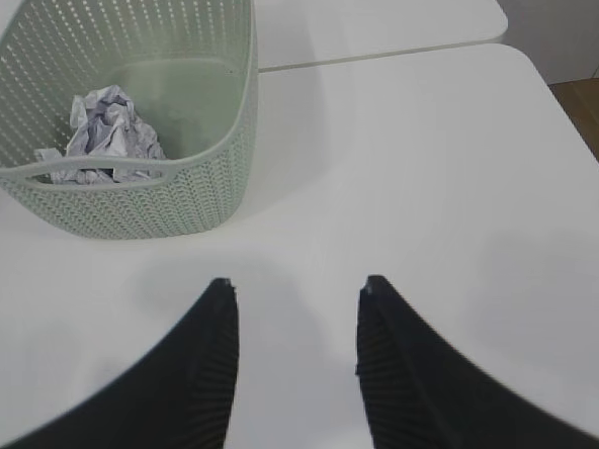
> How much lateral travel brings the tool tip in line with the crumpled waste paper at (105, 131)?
left by 12.1 centimetres
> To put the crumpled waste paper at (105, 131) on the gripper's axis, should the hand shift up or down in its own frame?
down
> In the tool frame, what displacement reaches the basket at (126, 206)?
left by 9.0 centimetres / down by 5.0 centimetres / forward by 14.8 centimetres
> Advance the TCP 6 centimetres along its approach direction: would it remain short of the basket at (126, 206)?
yes
